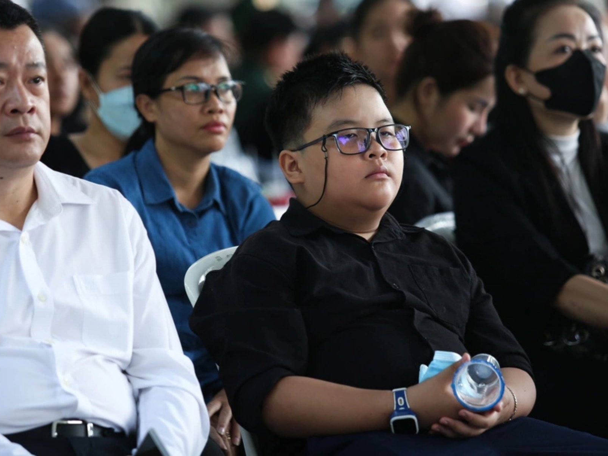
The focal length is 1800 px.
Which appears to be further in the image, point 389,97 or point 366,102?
point 389,97

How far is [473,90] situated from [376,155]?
123 inches

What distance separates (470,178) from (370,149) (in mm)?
1565

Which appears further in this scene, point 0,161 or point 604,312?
point 604,312

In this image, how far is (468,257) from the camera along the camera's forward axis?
18.8 feet

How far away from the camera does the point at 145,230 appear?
4.27m

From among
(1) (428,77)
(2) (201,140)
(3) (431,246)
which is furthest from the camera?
(1) (428,77)

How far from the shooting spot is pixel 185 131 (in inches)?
231

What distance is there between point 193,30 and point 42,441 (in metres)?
2.73

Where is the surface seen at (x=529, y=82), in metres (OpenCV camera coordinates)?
(0.76, -0.49, 6.08)

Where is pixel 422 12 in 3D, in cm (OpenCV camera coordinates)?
(58, -105, 877)

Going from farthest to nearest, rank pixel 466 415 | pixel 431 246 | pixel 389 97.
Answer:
pixel 389 97 → pixel 431 246 → pixel 466 415

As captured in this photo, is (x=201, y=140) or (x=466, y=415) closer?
(x=466, y=415)

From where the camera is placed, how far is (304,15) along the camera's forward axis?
28.9 m

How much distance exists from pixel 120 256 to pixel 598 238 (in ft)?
7.58

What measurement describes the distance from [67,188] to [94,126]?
3392 mm

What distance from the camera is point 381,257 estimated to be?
4.34m

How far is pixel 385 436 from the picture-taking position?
3789mm

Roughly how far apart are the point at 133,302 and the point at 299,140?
0.66 metres

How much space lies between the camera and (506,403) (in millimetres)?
3970

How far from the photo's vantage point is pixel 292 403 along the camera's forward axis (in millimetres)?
3811

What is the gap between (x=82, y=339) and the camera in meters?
3.90

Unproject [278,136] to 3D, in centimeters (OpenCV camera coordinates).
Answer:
(-7, -24, 466)
